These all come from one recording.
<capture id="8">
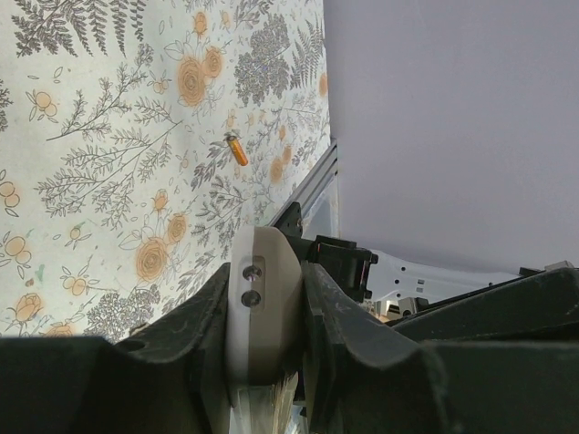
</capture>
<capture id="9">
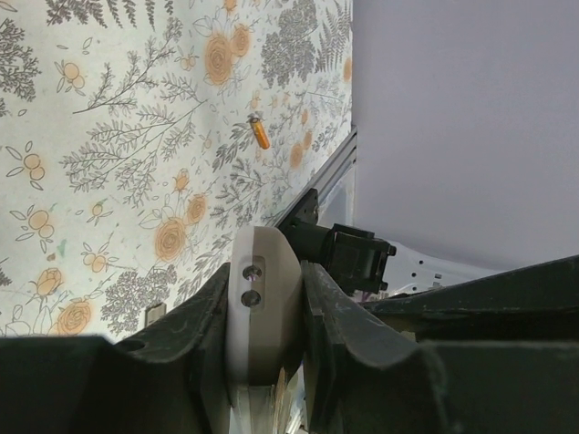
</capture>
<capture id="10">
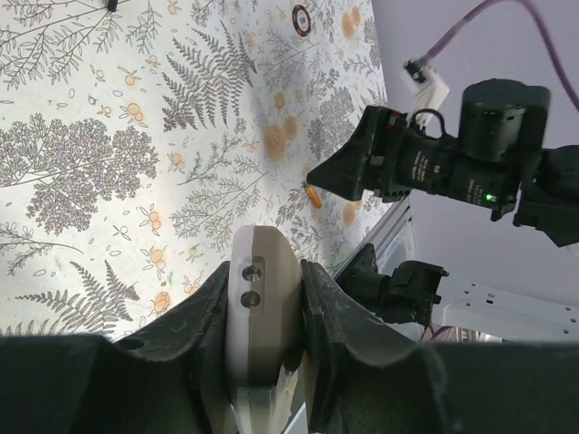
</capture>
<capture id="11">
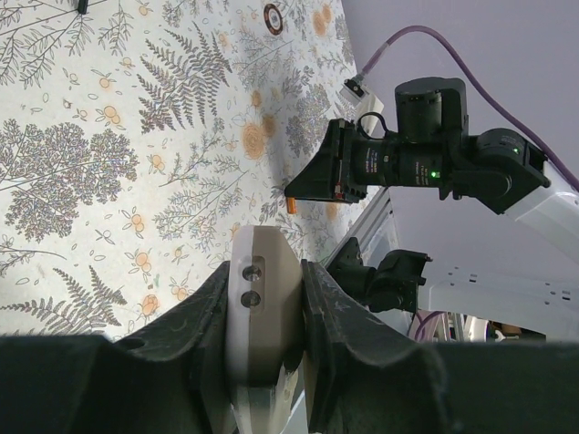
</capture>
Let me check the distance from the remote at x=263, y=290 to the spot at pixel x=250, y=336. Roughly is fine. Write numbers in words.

Thirteen millimetres.

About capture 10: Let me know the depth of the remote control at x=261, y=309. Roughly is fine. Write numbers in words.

One hundred one millimetres.

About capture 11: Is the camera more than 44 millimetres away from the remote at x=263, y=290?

Yes.

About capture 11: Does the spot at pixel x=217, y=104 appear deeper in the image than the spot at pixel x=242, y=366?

Yes.

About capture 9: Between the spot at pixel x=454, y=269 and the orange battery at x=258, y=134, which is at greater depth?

The spot at pixel x=454, y=269.

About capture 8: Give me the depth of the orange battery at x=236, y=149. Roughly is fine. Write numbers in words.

Four hundred forty-nine millimetres.

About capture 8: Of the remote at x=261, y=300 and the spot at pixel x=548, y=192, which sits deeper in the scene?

The spot at pixel x=548, y=192.

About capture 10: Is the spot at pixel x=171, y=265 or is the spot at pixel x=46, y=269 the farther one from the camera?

The spot at pixel x=171, y=265.

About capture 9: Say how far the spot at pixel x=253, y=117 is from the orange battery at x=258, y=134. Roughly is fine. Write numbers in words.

Twenty millimetres.

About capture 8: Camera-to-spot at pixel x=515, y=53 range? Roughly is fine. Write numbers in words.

Five hundred ninety-five millimetres.

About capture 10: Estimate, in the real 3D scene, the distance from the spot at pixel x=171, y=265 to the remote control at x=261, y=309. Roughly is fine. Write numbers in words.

Two hundred ninety-three millimetres.

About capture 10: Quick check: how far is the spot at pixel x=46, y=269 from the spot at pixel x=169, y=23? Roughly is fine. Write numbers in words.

Two hundred forty-four millimetres.

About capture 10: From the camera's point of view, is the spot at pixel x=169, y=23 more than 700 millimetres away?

No.

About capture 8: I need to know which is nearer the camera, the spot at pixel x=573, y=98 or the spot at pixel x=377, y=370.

The spot at pixel x=377, y=370.

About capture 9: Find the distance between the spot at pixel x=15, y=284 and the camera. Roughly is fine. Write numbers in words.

Two hundred thirty-four millimetres.

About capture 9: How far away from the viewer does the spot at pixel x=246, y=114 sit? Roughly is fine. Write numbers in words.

Four hundred twenty-six millimetres.

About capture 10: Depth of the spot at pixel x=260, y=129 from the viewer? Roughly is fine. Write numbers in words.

Four hundred seventy-one millimetres.

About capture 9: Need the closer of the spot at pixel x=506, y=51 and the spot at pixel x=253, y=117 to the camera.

The spot at pixel x=253, y=117.

